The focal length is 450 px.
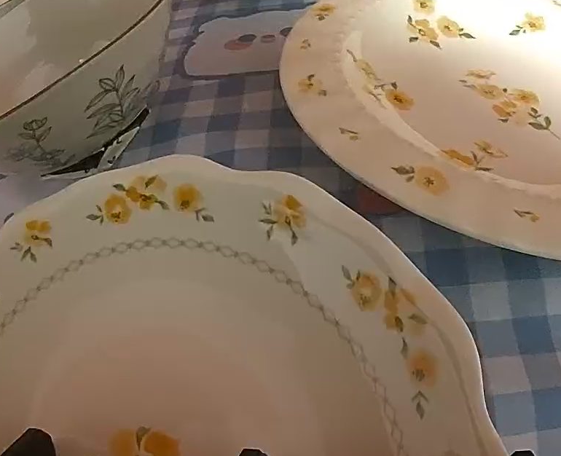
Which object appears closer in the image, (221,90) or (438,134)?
(438,134)

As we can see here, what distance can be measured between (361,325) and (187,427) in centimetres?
6.2

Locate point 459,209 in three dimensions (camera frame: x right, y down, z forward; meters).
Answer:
(0.055, -0.007, 0.133)

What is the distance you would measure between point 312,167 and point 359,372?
0.331 feet

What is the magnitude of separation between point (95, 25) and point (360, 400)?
220mm

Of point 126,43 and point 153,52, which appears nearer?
point 126,43

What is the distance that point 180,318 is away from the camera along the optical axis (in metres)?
0.141

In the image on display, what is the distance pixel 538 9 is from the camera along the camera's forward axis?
216 mm

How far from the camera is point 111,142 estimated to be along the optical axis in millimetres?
203

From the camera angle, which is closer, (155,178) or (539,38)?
(155,178)

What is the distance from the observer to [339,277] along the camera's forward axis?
125 millimetres

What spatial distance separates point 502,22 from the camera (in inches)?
8.83

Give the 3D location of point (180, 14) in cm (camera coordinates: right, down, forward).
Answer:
(-7.8, -15.7, 29.5)

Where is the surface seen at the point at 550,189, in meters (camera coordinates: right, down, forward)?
(0.102, -0.020, 0.152)

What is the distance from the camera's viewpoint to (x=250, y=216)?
139 millimetres

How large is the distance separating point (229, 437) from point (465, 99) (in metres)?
0.182

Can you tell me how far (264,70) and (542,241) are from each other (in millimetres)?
171

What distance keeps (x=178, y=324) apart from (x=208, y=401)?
2.6cm

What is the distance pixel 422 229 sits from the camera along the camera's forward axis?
6.64 inches

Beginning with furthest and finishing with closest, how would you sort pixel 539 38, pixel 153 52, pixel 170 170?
pixel 539 38, pixel 153 52, pixel 170 170

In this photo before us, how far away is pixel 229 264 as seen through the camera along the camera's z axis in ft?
0.463

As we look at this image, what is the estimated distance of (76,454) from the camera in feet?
0.423

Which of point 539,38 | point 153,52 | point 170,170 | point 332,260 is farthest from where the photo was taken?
point 539,38
